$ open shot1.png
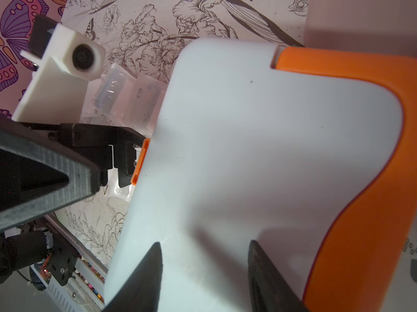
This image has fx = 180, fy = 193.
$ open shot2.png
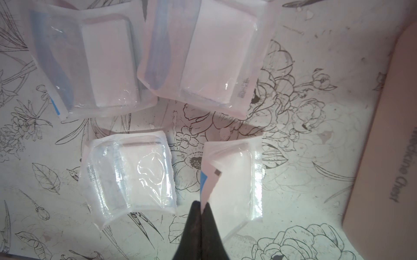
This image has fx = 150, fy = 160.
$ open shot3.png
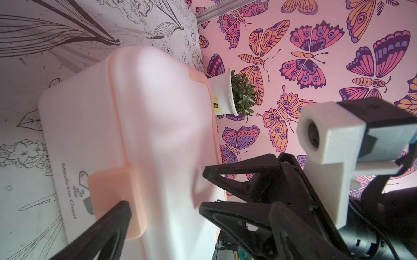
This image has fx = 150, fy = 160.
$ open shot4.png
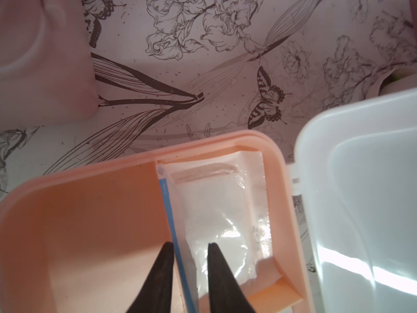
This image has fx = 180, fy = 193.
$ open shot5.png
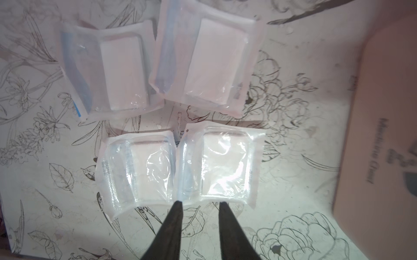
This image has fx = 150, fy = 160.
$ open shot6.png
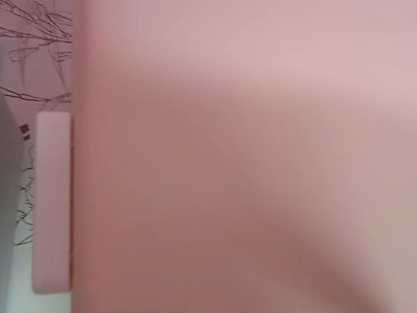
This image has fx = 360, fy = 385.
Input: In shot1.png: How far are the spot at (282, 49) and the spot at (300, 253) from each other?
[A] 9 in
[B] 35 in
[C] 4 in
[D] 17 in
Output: C
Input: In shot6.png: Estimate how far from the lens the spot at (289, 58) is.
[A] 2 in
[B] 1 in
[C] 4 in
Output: C
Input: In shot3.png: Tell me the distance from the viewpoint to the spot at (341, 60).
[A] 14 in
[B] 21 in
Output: B
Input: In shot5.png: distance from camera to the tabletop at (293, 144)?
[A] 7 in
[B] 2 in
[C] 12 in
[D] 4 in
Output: A
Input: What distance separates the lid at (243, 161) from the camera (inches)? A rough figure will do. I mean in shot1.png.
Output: 4 in
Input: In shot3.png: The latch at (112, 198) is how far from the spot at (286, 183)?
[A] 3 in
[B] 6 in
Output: B
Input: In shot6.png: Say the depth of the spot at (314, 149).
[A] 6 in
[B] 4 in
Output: B
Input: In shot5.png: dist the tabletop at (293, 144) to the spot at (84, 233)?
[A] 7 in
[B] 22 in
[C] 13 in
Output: C
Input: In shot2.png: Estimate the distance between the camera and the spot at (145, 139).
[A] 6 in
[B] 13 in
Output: A
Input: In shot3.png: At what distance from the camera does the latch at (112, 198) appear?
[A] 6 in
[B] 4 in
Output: B
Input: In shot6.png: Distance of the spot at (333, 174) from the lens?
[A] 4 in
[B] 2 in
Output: A
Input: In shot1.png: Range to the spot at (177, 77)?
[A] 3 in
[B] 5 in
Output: B
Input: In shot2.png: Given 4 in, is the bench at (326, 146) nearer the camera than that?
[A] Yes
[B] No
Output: B
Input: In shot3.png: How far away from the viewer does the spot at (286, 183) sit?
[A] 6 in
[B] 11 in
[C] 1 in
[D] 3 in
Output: A
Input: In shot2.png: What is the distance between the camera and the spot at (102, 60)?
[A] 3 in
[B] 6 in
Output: B
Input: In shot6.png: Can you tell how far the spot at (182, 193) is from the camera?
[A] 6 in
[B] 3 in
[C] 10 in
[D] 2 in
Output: B
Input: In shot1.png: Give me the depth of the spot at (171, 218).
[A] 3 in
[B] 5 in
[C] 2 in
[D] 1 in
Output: B
